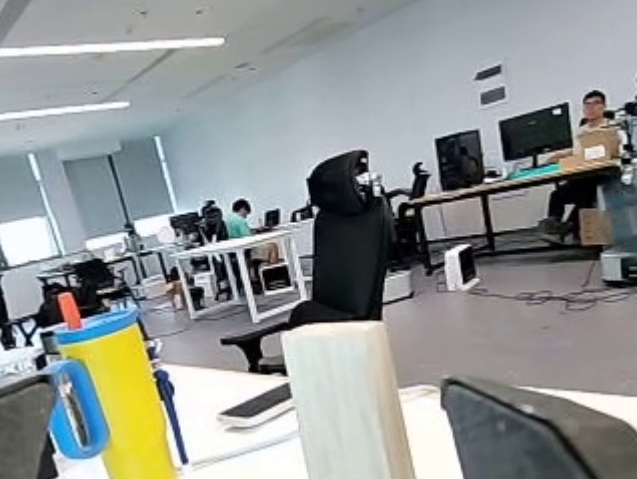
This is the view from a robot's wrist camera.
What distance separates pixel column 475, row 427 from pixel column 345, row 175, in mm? 1626 mm
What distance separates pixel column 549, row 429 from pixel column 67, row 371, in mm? 554 mm
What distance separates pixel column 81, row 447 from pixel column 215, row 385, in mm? 472 mm
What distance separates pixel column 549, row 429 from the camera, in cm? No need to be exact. 7 cm
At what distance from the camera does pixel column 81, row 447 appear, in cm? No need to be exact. 53 cm
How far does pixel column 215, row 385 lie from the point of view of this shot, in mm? 994 mm
